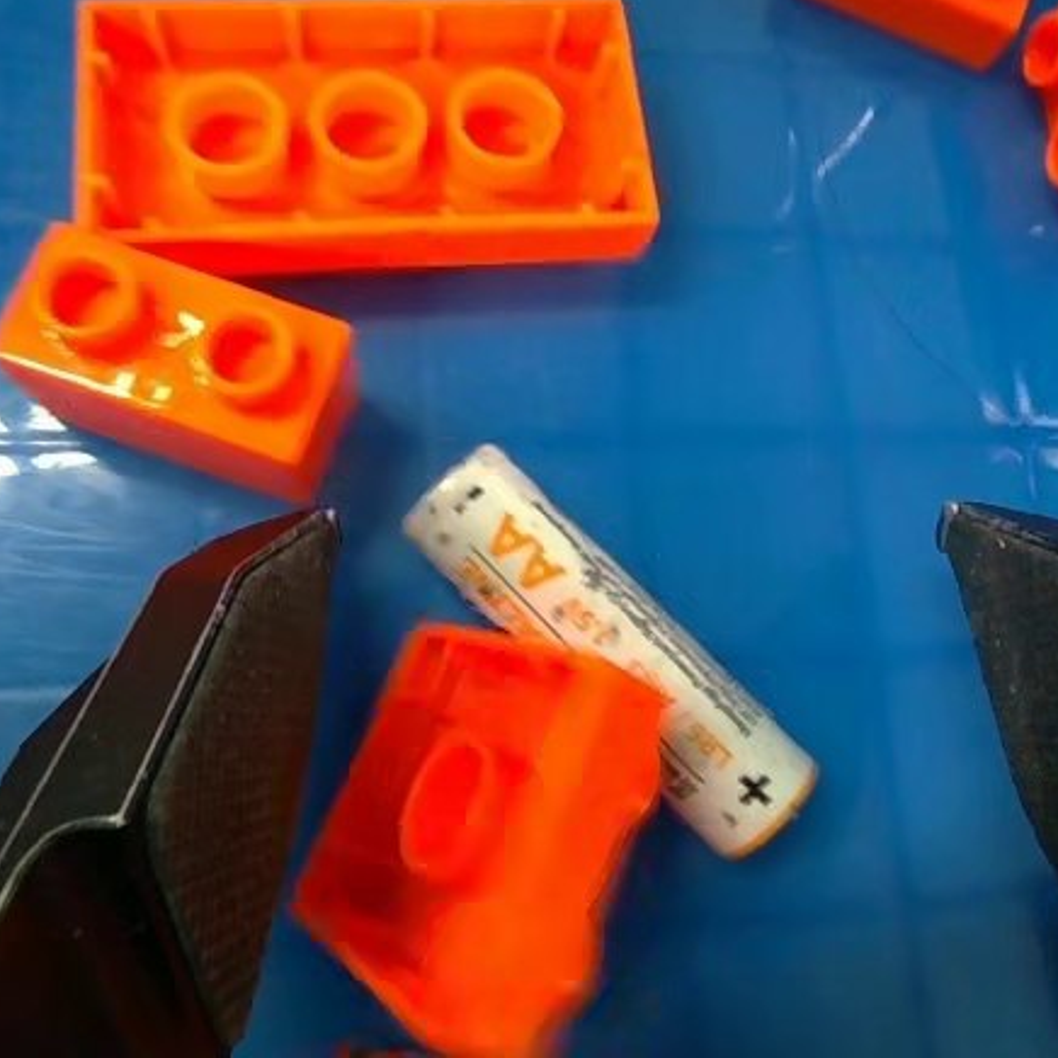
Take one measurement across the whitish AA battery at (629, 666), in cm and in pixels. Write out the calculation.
Real size: about 5.1 cm
Endpoints: (443, 478), (784, 823)
Size in the image = sqrt((784 - 443)^2 + (823 - 478)^2) = 485 px
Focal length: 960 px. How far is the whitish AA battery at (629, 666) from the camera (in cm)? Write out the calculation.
Depth = focal length * real size / size in the image = 960 * 5.1 / 485 = 10.1 cm
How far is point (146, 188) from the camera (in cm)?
11.2
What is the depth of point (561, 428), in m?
0.119
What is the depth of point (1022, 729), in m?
0.086
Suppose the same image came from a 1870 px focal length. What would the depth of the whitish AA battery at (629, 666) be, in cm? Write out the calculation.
Depth = focal length * real size / size in the image = 1870 * 5.1 / 485 = 19.7 cm
